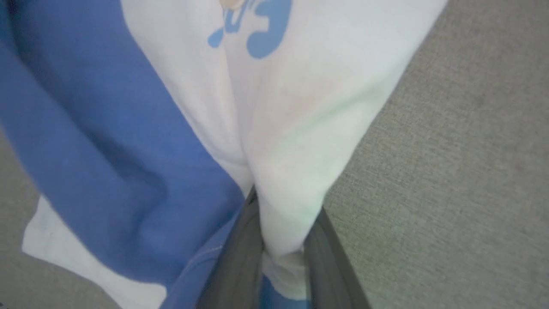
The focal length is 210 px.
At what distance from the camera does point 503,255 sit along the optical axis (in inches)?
3.93

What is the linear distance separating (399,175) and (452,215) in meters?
0.03

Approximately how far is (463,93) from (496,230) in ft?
0.23

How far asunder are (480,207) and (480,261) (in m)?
0.03

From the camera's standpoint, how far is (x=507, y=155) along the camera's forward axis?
0.340ft

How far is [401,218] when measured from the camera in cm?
10.5

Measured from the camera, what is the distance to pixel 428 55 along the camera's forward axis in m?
0.11

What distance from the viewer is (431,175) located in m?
0.10

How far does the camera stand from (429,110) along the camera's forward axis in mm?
108

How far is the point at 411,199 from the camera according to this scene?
4.14 inches

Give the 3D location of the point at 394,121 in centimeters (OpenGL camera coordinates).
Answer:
(6.2, 1.6, -10.9)

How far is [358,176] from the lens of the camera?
0.11 meters

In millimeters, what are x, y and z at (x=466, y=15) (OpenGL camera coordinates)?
(108, 77, -113)

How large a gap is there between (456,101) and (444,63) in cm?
2.2

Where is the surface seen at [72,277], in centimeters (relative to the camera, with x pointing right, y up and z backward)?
(-12.8, -7.9, -12.6)

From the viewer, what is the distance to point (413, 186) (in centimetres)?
10.5

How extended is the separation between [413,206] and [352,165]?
3.6cm
